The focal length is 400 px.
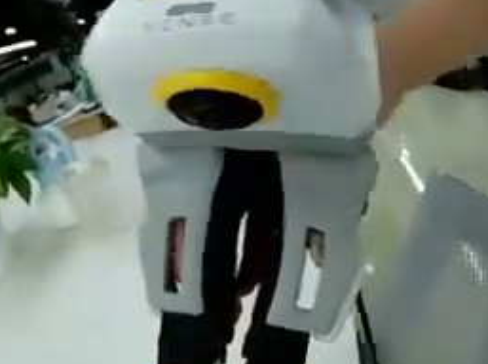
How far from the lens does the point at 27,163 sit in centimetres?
63.8

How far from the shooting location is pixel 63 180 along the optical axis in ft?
1.903

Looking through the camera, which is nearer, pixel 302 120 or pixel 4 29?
pixel 302 120

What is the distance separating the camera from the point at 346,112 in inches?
3.80

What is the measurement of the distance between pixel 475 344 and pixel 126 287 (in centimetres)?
41.1

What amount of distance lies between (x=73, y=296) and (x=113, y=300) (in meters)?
0.075

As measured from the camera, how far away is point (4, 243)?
0.657 m

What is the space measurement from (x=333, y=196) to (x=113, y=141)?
52.37 inches

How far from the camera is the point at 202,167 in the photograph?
0.137 meters

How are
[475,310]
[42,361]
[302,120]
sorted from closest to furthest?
[302,120], [475,310], [42,361]

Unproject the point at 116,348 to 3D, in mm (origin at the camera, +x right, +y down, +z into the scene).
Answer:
(-133, 173, 381)

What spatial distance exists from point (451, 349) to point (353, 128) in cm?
22.3

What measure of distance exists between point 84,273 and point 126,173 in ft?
1.441

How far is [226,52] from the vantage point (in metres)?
0.077

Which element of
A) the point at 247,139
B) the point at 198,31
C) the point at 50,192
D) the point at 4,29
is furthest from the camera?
the point at 4,29

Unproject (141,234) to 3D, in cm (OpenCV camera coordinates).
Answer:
(-3.6, 1.8, 13.6)

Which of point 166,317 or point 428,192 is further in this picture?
point 428,192

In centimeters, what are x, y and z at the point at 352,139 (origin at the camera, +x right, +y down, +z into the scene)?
(3.1, -1.4, 11.3)

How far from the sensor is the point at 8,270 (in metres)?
0.635

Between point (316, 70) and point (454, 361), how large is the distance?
0.247 m

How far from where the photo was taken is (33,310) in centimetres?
49.0

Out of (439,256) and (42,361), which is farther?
(42,361)

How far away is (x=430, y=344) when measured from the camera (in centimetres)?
26.3
